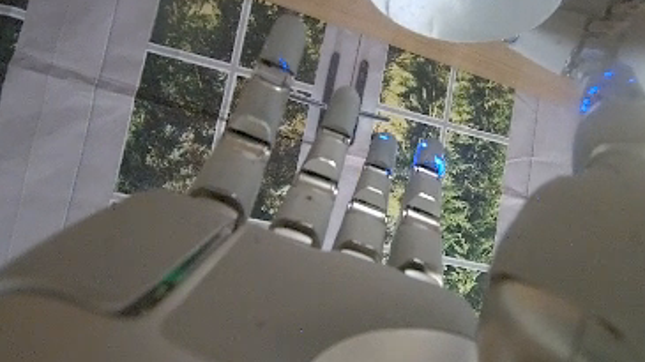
[request] Find the depth of the spot at pixel (94, 18). Roughly is fine.
[reply] Approximately 23 inches.
[request] How far away does the spot at pixel (504, 98) sit from the point where this was shot? Roughly is fine.
[reply] Approximately 24 inches.
[request] Tell me the distance from the viewpoint to the spot at pixel (110, 170). Roughly is fine.
[reply] Approximately 23 inches.
[request] Give the depth of the spot at pixel (144, 156) relative to the camera. Roughly is fine.
[reply] Approximately 24 inches.
